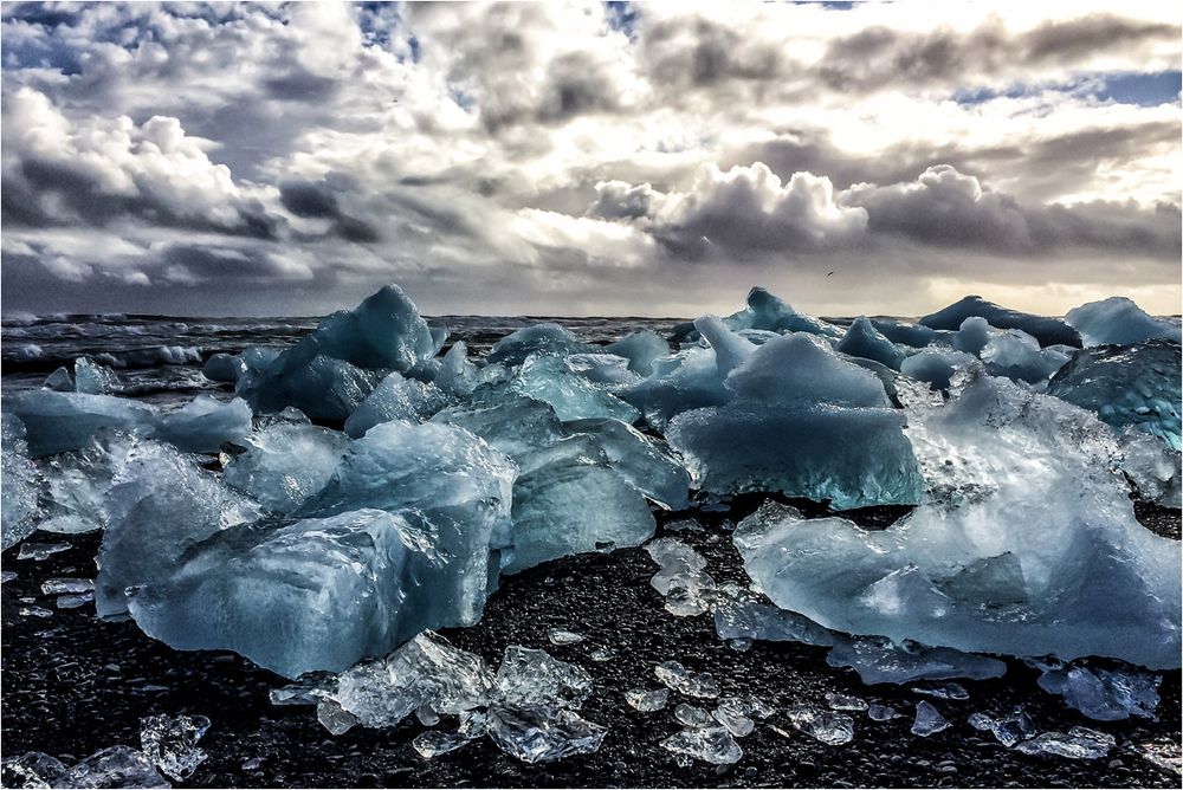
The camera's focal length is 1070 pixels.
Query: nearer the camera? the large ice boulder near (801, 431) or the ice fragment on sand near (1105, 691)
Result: The ice fragment on sand
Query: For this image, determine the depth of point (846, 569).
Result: 8.0 ft
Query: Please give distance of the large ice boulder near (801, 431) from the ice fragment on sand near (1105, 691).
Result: 4.7 ft
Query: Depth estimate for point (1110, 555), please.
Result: 7.7 ft
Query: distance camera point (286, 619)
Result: 7.3 ft
